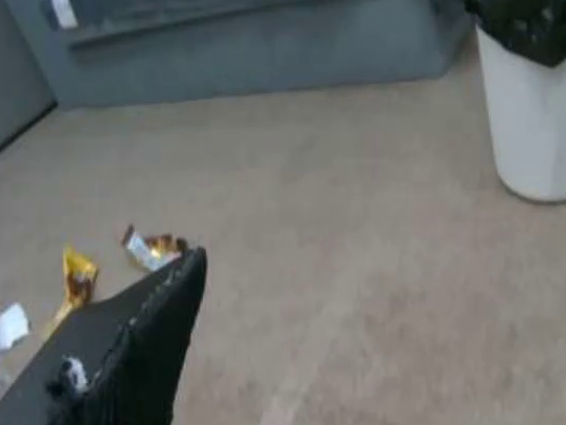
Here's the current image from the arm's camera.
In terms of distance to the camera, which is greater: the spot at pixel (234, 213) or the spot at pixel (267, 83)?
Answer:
the spot at pixel (267, 83)
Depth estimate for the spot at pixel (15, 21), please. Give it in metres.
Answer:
~1.92 metres
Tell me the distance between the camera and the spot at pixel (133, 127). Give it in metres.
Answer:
~1.61 metres
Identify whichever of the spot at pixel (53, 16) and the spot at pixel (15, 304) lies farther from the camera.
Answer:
the spot at pixel (53, 16)
